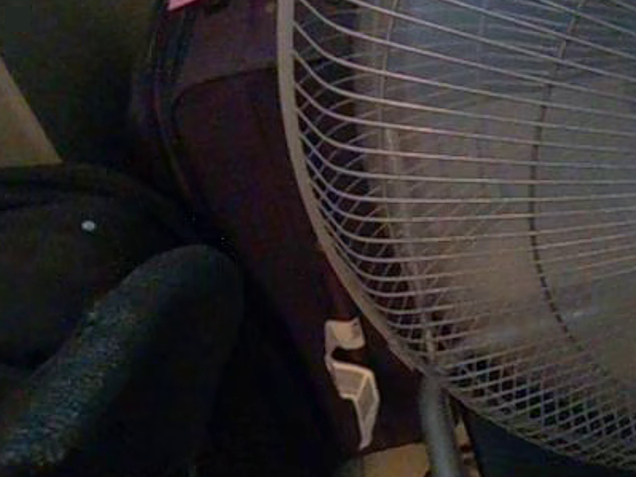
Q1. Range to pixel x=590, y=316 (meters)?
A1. The depth is 0.266 m.

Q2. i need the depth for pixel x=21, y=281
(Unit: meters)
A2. About 0.415 m from the camera.

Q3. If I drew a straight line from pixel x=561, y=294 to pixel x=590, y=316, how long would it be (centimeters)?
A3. Close to 1.8 cm.

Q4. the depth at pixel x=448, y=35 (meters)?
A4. Around 0.211 m.

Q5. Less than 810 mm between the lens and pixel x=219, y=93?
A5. Yes.

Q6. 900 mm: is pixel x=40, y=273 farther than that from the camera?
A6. No.

